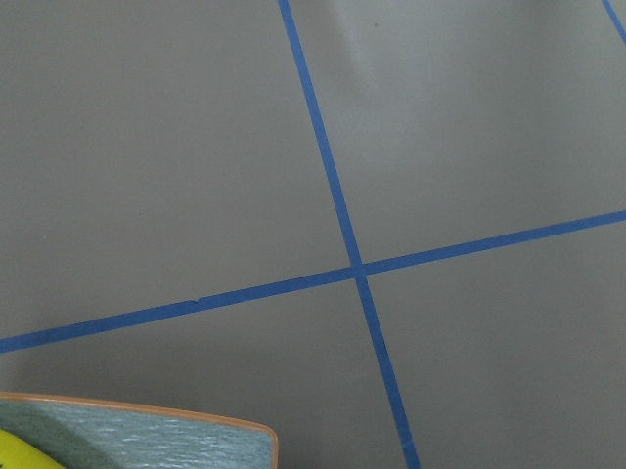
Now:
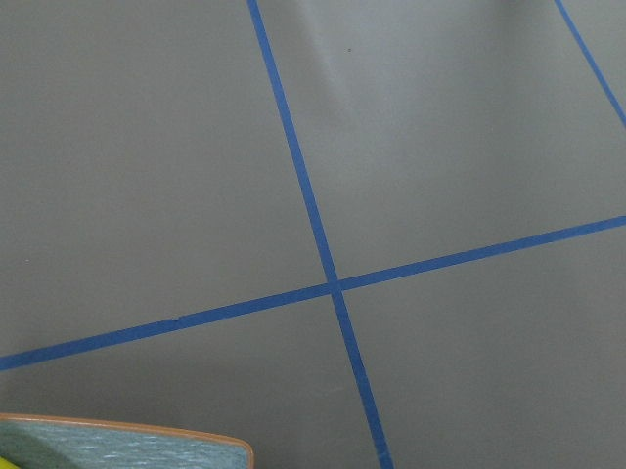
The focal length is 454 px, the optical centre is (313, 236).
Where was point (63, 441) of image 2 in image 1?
[81, 422]
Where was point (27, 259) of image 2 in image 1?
[44, 236]
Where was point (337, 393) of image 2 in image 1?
[361, 380]
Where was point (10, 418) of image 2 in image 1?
[27, 398]
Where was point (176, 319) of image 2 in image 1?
[196, 300]
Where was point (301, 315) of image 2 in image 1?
[324, 299]
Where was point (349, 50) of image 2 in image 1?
[375, 25]
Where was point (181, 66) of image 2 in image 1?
[201, 39]
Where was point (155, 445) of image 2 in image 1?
[176, 429]
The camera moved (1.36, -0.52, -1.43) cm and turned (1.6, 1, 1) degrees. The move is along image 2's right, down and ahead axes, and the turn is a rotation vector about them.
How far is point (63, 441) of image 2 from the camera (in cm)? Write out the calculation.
Match in image 1: (81, 422)
Lens distortion: small
Without the rotation = (81, 422) rotated by (-1.6, -1, -1) degrees = (71, 443)
Parallax in x = 71 − 63 = 8 px, too small to triangulate
Estimated depth ≈ 27.5 cm
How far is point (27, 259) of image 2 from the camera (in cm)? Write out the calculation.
Match in image 1: (44, 236)
Lens distortion: small
Without the rotation = (44, 236) rotated by (-1.6, -1, -1) degrees = (33, 254)
Parallax in x = 33 − 27 = 6 px, too small to triangulate
Estimated depth ≈ 36.0 cm
